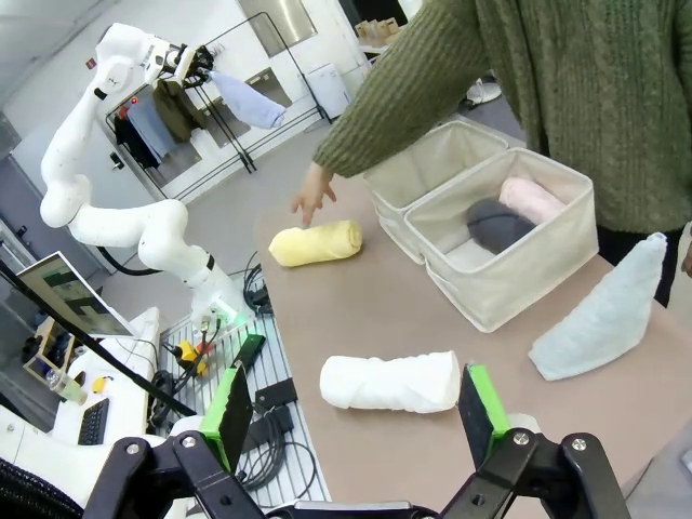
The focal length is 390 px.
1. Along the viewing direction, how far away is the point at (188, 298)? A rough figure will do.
That's 288 centimetres.
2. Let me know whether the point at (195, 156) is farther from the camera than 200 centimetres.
Yep
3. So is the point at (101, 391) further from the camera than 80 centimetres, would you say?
Yep
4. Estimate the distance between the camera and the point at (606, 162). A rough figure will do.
51 centimetres or so.
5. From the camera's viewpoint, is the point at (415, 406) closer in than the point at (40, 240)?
Yep
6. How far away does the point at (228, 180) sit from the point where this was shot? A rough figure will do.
That's 433 centimetres.
